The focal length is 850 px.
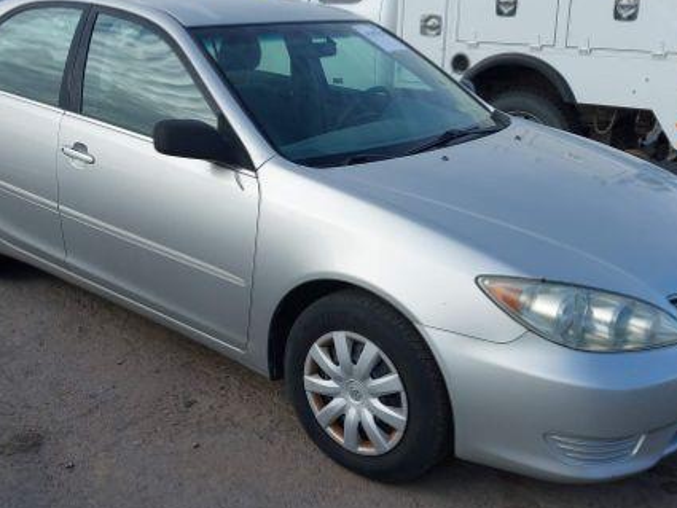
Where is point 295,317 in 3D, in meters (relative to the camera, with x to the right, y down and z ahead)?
(-0.16, 0.24, 3.22)

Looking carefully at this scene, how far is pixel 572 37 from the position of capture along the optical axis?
6.31 meters

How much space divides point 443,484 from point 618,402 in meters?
0.78

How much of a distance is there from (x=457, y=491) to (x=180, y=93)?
6.23 ft

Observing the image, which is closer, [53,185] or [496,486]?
[496,486]

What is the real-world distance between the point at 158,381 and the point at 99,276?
1.84ft

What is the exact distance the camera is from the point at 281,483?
3.04 m

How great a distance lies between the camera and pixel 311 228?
2.98 m

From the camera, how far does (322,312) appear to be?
118 inches

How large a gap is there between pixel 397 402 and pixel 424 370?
0.21 meters

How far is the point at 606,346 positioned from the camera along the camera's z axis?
8.59 feet

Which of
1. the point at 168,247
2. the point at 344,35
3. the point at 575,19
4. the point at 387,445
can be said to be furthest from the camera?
the point at 575,19

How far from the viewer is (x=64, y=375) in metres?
3.76

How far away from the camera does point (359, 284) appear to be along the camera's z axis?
285 cm

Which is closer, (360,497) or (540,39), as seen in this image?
(360,497)

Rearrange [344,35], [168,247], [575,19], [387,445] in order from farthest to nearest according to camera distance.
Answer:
[575,19], [344,35], [168,247], [387,445]

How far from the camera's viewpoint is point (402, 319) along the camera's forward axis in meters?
2.80

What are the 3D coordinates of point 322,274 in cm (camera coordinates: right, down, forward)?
(-6, 7, 295)

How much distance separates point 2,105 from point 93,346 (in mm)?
1270

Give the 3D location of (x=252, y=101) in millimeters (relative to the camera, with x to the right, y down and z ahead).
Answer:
(-343, -608, 3382)

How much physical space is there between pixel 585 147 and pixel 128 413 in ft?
7.86

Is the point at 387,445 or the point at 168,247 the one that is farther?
the point at 168,247

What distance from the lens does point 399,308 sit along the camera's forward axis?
2771 millimetres
